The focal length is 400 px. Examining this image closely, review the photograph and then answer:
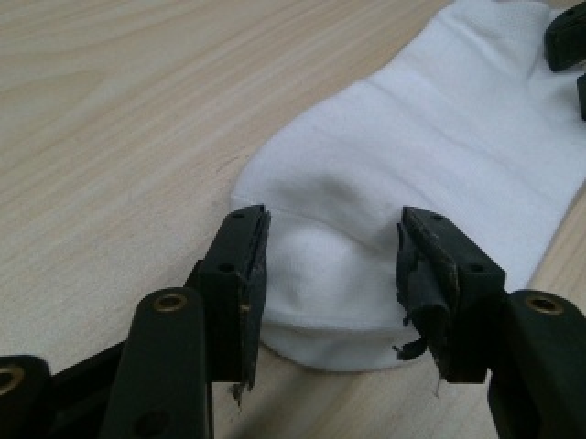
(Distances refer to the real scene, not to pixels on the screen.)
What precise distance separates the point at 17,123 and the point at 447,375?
0.143m

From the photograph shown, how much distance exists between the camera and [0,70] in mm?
139

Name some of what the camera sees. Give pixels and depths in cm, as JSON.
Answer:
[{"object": "sock", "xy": [442, 138], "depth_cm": 12.7}]

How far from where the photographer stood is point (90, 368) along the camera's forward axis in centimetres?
6.2

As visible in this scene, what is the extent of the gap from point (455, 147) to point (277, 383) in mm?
89

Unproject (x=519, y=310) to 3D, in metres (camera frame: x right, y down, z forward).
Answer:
(0.037, 0.015, 0.063)

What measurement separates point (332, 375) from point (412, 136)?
7.5 centimetres

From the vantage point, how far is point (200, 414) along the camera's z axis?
47 millimetres

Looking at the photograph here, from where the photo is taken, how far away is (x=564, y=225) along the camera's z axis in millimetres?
137

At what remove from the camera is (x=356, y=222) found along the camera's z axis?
0.318 ft

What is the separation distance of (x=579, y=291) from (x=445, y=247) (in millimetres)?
82

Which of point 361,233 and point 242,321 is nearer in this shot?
point 242,321

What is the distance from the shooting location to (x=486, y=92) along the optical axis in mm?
149

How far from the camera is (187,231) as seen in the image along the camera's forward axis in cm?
11.8

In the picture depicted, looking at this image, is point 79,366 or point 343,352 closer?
point 79,366

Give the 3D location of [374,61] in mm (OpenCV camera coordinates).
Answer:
(35, -67, 167)

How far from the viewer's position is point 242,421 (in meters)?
0.096
